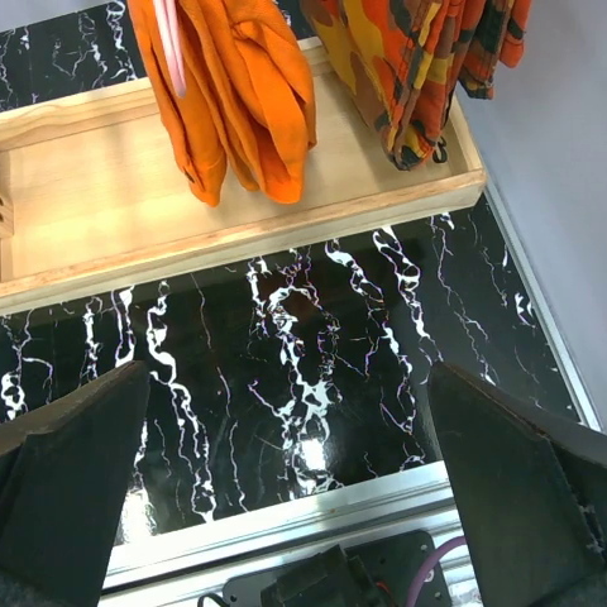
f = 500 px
Checking alignment with the camouflage garment at (401, 53): does the arm go left or right?
(A) left
(B) right
B
would 100 mm of forward travel leave the gripper short of the camouflage garment at (401, 53)
(A) No
(B) Yes
B
